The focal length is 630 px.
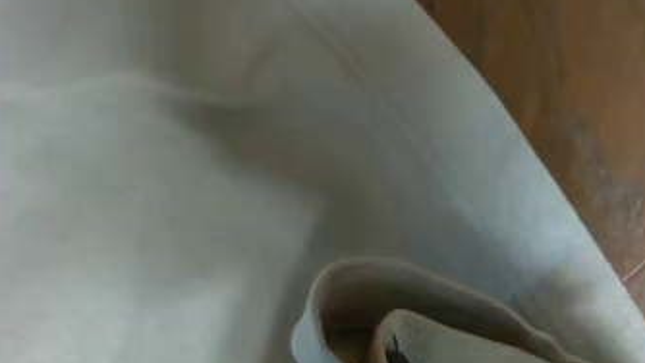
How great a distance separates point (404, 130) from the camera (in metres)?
0.136

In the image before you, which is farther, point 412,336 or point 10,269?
point 10,269

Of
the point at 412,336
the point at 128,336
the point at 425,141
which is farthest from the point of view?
the point at 128,336

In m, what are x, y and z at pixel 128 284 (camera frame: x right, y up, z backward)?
(-0.053, -0.029, -0.177)

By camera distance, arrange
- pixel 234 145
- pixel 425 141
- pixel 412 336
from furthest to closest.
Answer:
1. pixel 234 145
2. pixel 425 141
3. pixel 412 336

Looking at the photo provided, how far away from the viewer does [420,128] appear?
0.442 feet

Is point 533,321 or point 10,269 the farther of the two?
point 10,269

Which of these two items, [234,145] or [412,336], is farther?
[234,145]

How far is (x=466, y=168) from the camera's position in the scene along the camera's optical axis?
13.2 cm

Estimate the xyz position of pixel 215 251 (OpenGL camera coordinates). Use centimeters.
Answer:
(-2.7, -1.8, -16.4)

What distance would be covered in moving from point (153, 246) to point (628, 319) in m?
0.117

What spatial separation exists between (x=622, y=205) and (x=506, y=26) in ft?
0.143

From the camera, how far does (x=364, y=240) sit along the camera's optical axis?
0.476 feet

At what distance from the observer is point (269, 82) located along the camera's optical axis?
14.8 cm

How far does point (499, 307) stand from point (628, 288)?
27mm

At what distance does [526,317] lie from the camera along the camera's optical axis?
12.9 centimetres

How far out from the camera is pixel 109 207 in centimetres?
17.3

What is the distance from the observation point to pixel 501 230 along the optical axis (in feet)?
0.428

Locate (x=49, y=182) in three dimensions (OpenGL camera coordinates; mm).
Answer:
(-75, 0, -178)

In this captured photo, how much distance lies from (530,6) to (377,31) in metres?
0.032

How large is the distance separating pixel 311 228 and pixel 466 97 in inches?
1.90

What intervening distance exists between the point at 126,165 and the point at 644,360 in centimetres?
13.1

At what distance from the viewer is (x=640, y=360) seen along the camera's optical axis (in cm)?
12.4
